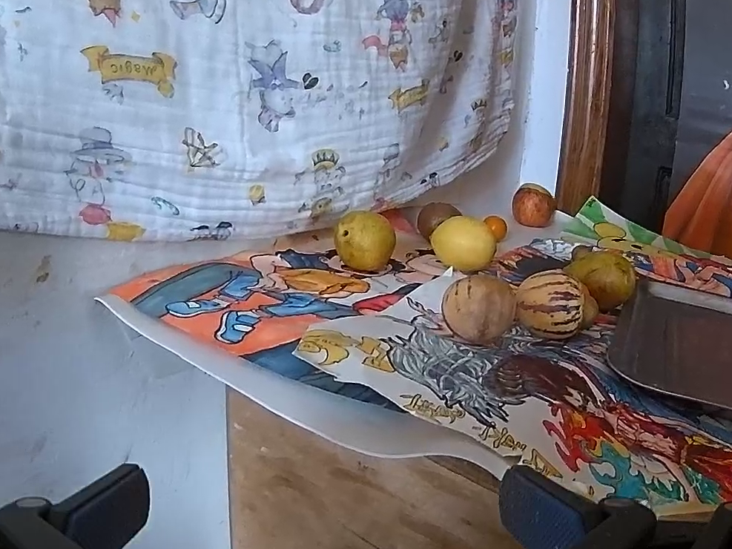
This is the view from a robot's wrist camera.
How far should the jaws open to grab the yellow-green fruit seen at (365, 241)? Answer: It's about 5.4 centimeters across.
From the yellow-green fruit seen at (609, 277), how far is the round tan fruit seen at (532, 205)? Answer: That's roughly 37.7 centimeters.
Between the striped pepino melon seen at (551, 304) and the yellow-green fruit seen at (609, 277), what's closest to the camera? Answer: The striped pepino melon.
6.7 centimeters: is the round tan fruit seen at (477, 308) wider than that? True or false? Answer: false
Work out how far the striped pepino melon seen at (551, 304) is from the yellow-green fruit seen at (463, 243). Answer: About 15.9 centimeters, straight-line.
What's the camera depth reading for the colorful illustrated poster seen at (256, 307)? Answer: Looks like 37.2 centimeters.
